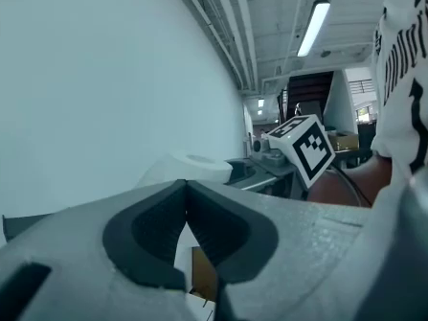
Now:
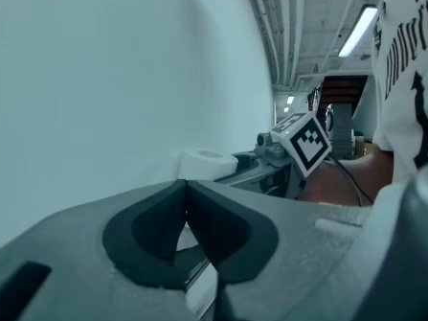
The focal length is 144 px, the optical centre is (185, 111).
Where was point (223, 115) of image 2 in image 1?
[119, 137]
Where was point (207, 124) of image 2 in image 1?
[87, 148]
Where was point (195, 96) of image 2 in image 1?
[66, 126]
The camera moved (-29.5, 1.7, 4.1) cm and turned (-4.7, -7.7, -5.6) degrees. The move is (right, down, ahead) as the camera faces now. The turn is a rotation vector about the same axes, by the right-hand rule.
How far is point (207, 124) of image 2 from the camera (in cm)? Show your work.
In image 1: (87, 148)
Lens distortion: too large to triangulate
Depth ≈ 36.6 cm
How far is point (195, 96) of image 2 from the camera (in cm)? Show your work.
In image 1: (66, 126)
Lens distortion: too large to triangulate
Depth ≈ 31.9 cm
